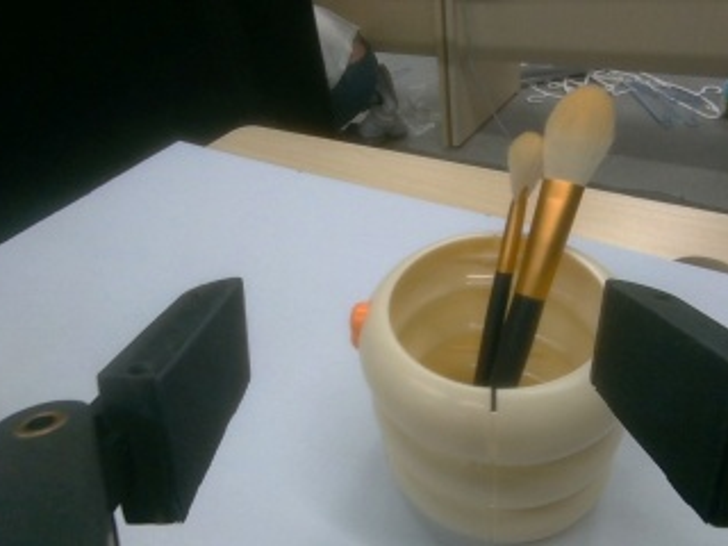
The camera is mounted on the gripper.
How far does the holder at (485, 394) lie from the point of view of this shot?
15.2 centimetres.
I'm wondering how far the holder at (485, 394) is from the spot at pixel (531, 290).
5.7 centimetres.
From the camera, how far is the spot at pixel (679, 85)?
202.5 centimetres.
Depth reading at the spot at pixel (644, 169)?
160.8 centimetres.
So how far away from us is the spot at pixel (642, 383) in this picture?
8.6 centimetres.
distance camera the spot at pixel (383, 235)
39.1 centimetres.
